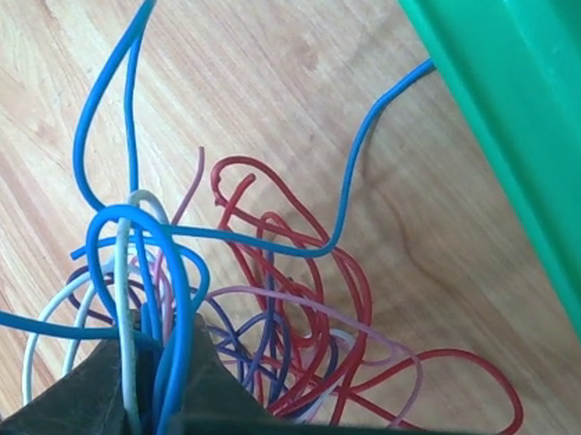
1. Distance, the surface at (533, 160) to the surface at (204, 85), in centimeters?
10.4 cm
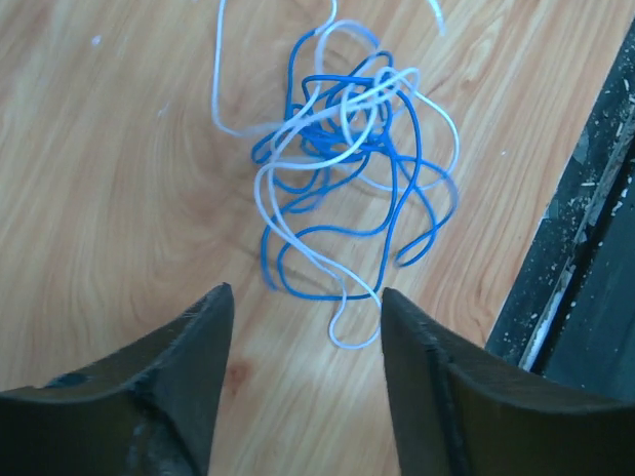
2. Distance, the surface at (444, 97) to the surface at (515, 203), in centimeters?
6.9 cm
